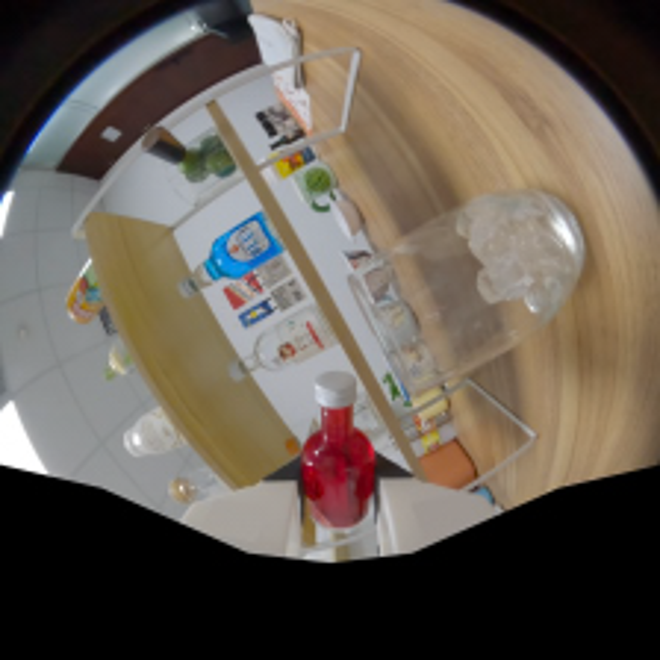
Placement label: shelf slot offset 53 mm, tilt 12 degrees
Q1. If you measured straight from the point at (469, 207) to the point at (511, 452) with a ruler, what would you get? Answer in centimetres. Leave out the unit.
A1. 41.7

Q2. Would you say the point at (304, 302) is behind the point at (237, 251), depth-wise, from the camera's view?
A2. yes

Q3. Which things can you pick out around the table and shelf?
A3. There are several bottles, a clear container of ice-like chunks, a wooden shelf and some small printed cards or packets.

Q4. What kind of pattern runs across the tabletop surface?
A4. wood grain

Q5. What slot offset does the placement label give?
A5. The slot offset is 53 mm.

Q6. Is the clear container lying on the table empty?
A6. No, it has clear, ice-like chunks in it.

